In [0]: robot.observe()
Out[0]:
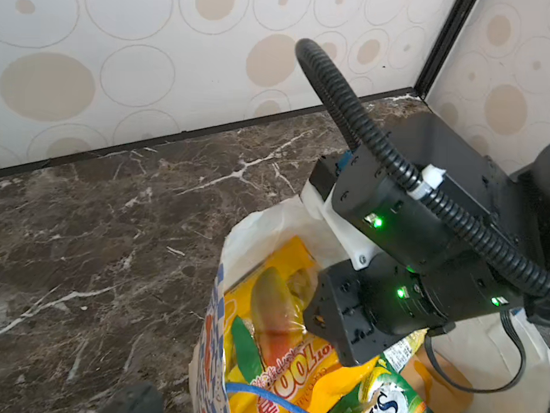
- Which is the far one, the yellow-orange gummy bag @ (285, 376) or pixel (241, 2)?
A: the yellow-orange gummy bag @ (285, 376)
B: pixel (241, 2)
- B: pixel (241, 2)
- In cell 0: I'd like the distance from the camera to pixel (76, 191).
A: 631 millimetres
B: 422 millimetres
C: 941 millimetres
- A: 631 millimetres
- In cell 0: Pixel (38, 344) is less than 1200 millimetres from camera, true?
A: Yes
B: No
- A: Yes
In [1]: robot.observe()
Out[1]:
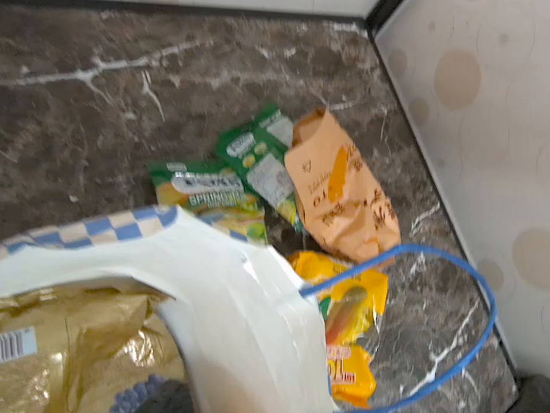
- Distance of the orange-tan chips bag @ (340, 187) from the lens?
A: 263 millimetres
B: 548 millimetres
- B: 548 millimetres
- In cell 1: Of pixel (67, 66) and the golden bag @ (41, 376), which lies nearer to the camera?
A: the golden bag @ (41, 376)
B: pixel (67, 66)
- A: the golden bag @ (41, 376)
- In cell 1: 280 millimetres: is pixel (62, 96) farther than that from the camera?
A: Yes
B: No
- A: Yes
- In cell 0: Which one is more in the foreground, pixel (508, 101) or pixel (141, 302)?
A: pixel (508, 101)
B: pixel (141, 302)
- B: pixel (141, 302)
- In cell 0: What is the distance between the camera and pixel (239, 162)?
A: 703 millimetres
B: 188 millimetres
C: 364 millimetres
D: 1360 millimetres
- A: 703 millimetres
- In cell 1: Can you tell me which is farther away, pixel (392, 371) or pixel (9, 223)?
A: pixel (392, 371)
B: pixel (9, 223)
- A: pixel (392, 371)
